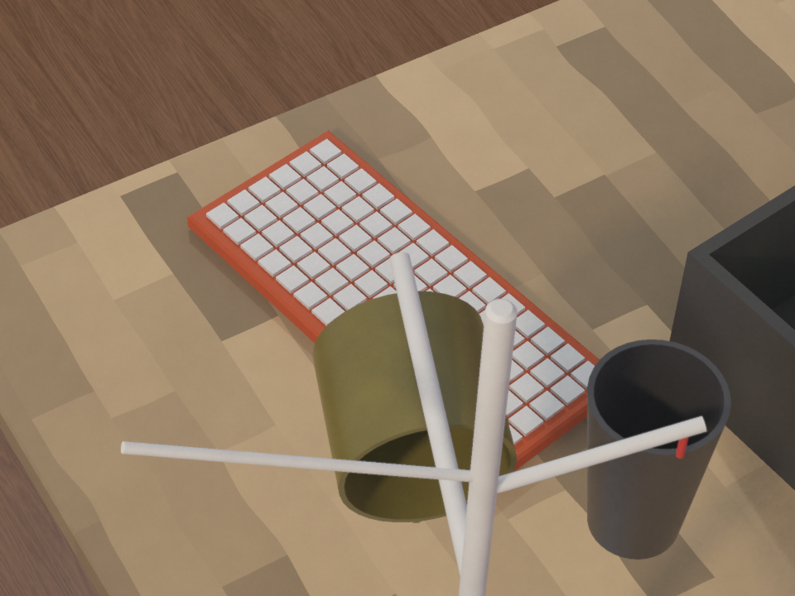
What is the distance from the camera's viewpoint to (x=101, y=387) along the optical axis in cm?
137.7

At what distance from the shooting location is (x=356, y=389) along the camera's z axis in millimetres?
1041

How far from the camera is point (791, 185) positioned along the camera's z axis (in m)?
1.509

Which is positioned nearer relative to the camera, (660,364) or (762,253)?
(660,364)

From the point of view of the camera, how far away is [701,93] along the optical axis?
1565 mm

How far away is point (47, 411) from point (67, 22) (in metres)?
1.190

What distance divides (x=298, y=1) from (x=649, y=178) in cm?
107.6

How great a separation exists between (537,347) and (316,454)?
16.7 cm

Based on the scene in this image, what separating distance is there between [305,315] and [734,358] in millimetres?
289

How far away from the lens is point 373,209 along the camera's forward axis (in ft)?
4.791

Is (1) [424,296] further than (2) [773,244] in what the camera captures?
No

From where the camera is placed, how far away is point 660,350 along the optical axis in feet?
3.157

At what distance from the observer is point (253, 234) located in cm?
144.6

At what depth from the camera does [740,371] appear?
132.3 cm

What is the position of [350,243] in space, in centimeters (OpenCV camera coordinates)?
(-3.2, -3.8, 143.9)

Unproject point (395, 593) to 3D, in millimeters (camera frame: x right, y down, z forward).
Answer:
(-1, 182, 1283)

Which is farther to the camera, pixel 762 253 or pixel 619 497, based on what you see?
pixel 762 253

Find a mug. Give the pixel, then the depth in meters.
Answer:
(391, 401), 1.026 meters
